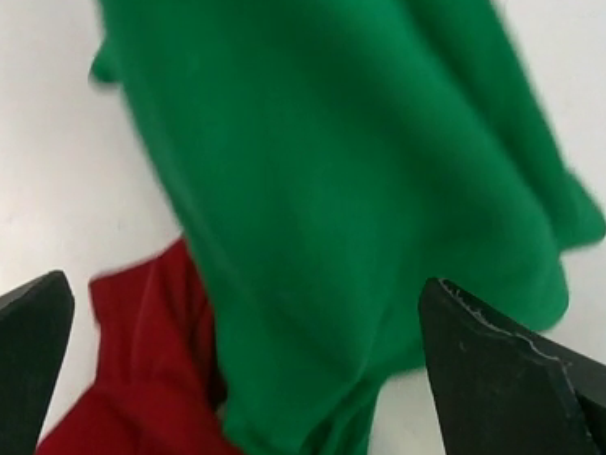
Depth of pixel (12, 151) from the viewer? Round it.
42 cm.

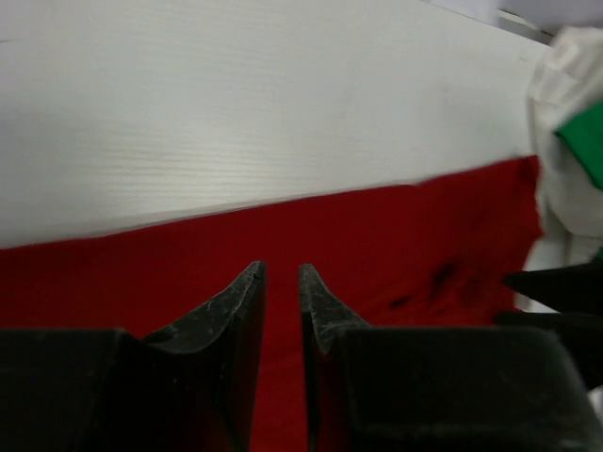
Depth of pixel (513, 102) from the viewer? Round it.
39 cm.

